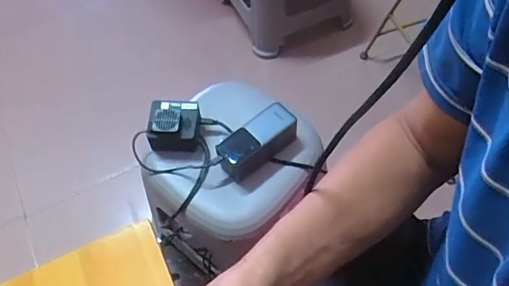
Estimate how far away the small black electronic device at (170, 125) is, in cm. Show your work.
Endpoints: (147, 125), (199, 125)
Actual size ≈ 8.6 cm
Apparent size = 199 - 147 = 52 px
Focal length ≈ 440 px
Distance = focal length · actual size / apparent size = 440 · 8.6 / 52 = 72.8 cm
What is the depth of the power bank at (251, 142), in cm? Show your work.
Endpoints: (221, 167), (293, 114)
Actual size ≈ 14.5 cm
Apparent size = √((293 - 221)² + (167 - 114)²) = 89 px
Distance = focal length · actual size / apparent size = 440 · 14.5 / 89 = 71.7 cm
